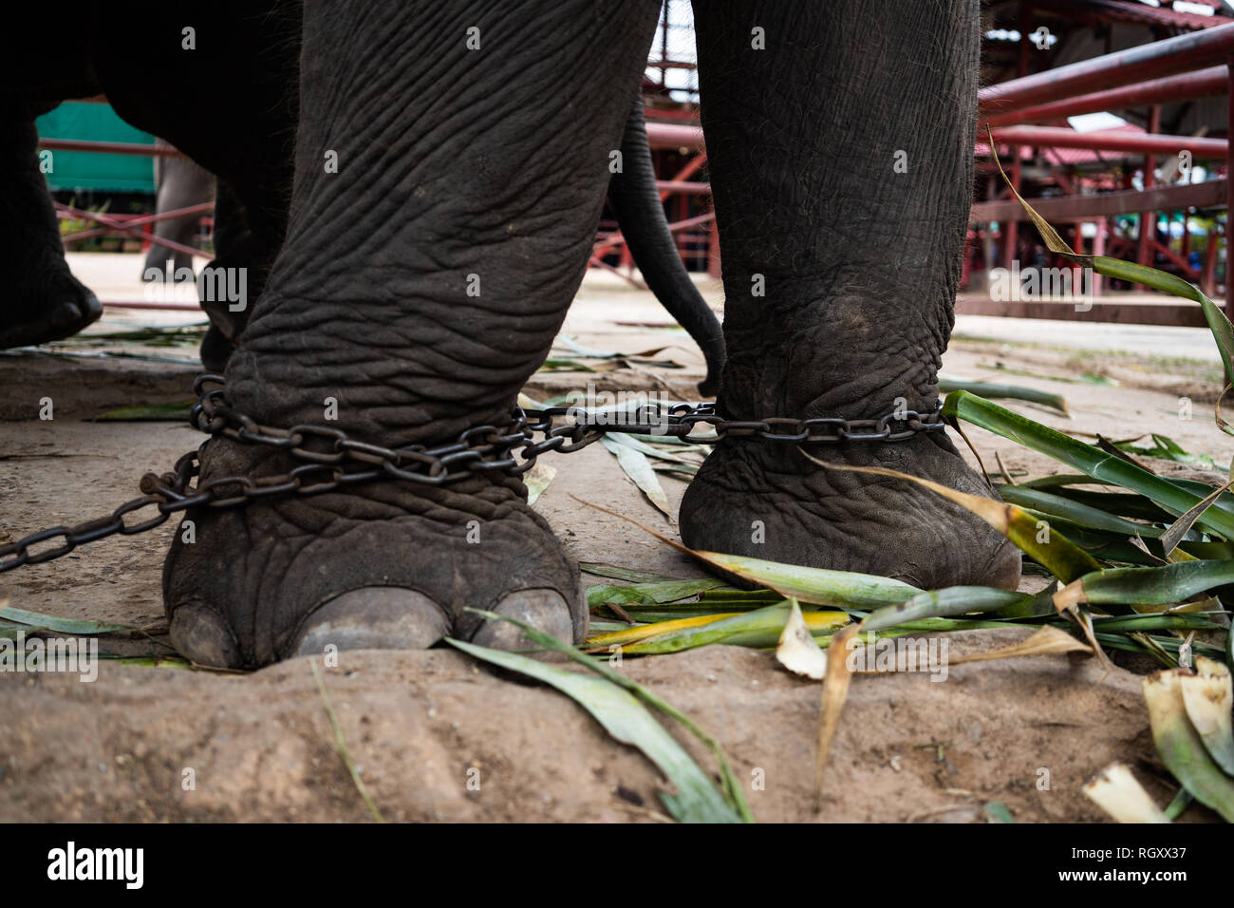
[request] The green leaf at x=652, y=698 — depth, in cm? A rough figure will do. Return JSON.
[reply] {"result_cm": 137}
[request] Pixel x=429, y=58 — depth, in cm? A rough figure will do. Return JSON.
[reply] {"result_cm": 153}
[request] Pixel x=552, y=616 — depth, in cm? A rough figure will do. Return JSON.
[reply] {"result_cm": 153}
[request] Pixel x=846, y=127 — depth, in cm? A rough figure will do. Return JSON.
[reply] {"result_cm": 178}
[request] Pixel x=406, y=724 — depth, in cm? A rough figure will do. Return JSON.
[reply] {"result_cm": 133}
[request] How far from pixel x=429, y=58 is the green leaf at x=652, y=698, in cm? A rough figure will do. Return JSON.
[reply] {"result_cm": 59}
